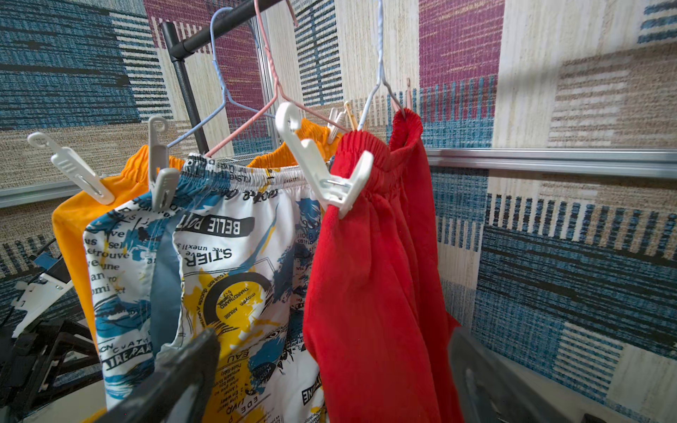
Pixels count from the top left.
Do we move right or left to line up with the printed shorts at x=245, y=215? Going by the photo, left.
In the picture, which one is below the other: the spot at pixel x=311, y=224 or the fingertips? The fingertips appear below the spot at pixel x=311, y=224 in the picture.
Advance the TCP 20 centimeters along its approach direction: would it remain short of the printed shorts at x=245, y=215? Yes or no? no
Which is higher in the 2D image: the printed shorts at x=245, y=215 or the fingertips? The printed shorts at x=245, y=215 is higher in the 2D image.
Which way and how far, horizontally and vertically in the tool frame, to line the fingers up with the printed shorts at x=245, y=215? Move 9.7 centimeters to the left and 3.1 centimeters down.
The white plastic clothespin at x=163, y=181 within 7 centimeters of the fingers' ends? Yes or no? no
